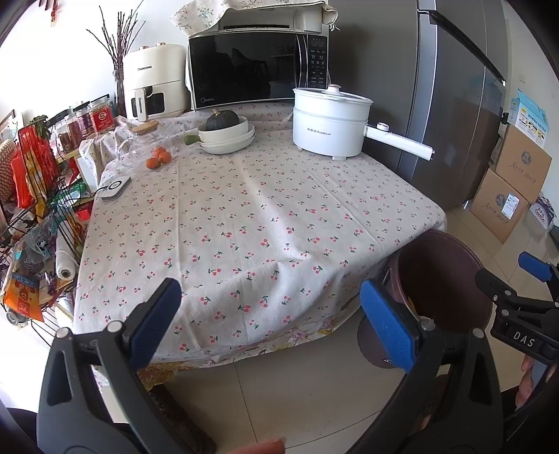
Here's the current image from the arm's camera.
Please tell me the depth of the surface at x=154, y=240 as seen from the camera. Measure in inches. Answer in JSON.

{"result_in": 13.1}

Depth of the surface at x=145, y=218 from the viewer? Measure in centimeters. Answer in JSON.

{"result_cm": 37.8}

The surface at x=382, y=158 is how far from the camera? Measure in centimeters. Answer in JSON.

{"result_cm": 69.0}

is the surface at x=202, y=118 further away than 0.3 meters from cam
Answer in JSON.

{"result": true}

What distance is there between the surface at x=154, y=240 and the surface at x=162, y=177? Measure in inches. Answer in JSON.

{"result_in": 9.0}

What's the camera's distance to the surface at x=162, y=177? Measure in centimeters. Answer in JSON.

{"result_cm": 49.6}

